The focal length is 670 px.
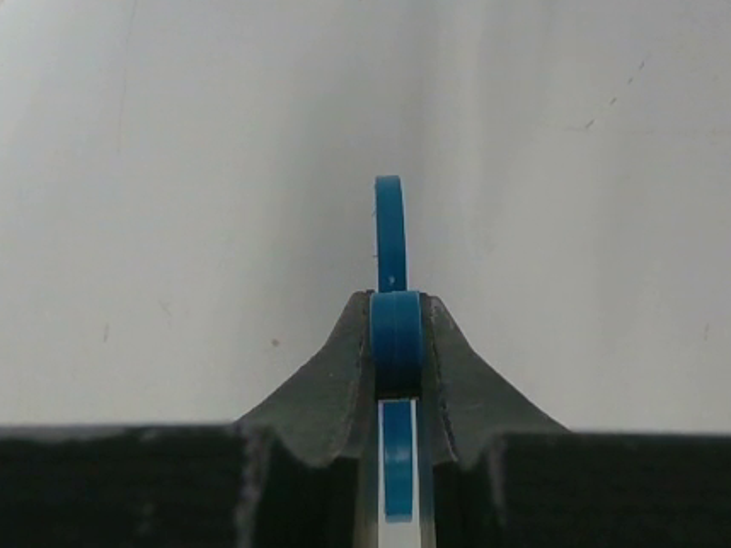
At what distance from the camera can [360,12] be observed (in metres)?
0.403

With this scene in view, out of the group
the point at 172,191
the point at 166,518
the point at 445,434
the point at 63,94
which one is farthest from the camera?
the point at 63,94

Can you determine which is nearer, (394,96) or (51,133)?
(394,96)

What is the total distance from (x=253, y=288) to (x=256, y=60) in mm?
145

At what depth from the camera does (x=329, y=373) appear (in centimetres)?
9.9

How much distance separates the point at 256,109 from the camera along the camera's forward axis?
40.5 cm

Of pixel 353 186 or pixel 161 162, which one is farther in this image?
pixel 161 162

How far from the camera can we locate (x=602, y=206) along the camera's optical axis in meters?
0.351

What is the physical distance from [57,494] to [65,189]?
1.414 ft

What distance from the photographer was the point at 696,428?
323 mm

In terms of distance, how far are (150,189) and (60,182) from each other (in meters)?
0.063

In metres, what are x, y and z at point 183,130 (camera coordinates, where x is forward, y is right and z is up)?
(0.413, -0.114, 0.090)

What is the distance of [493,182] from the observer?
0.366 meters

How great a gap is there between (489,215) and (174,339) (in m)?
0.193

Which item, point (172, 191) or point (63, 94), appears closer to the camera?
point (172, 191)

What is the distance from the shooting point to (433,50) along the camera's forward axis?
38.8cm

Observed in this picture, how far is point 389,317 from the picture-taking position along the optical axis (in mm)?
125

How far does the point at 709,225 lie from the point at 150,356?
12.49 inches

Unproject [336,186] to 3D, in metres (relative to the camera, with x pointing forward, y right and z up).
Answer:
(0.385, -0.018, 0.052)

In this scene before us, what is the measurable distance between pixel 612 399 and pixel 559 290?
0.061 metres

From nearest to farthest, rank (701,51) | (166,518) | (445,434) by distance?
(166,518)
(445,434)
(701,51)

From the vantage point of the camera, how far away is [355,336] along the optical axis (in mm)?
117

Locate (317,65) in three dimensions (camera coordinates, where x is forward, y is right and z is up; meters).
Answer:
(0.402, -0.030, 0.129)
